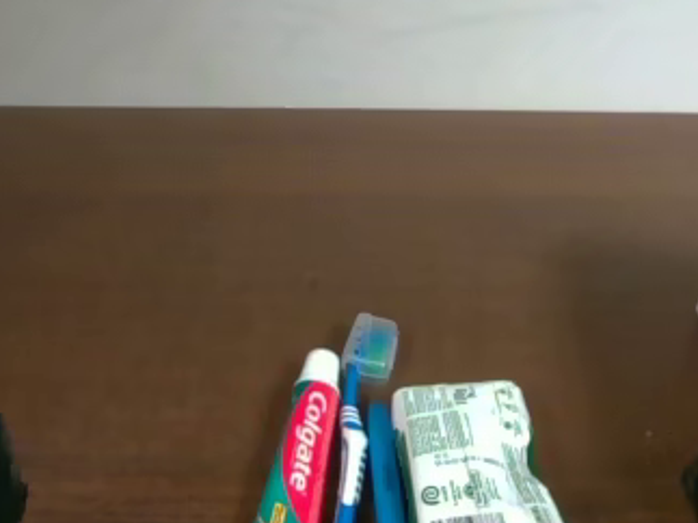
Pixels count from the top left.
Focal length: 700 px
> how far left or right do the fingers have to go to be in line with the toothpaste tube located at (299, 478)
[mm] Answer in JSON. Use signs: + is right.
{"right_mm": -24}
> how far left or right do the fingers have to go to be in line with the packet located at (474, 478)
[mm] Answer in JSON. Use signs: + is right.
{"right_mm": 41}
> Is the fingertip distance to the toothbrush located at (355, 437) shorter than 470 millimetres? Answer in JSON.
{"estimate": true}
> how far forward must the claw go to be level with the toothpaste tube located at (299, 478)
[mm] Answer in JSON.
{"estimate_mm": 123}
